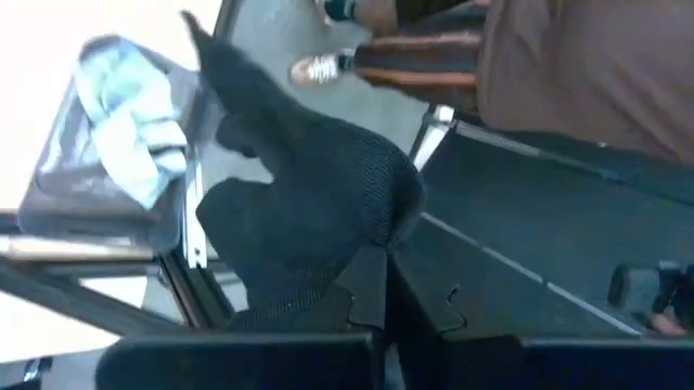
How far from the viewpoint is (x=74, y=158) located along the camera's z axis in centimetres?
37.0

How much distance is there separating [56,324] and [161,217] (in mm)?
194

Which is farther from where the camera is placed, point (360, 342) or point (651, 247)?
point (651, 247)

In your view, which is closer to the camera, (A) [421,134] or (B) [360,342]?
(B) [360,342]

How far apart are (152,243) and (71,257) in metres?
0.098

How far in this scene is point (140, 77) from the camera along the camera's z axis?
356 millimetres

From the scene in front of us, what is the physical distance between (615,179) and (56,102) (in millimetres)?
1872

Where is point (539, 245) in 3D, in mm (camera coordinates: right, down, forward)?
(889, 222, 1633)

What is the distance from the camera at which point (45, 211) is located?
14.61 inches

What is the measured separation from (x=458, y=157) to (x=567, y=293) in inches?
35.11

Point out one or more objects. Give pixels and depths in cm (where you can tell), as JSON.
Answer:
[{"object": "black cloth", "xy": [309, 206]}, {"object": "white-grey cloth", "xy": [129, 119], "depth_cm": 35.1}]

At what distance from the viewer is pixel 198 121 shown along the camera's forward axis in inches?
15.51

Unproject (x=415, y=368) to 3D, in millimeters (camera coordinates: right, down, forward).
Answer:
(13, 34, 70)

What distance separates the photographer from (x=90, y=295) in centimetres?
29.0

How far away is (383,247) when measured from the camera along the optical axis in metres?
0.096

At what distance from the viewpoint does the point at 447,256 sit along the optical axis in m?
1.914

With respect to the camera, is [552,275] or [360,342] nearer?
[360,342]

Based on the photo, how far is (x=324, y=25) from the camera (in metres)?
1.347
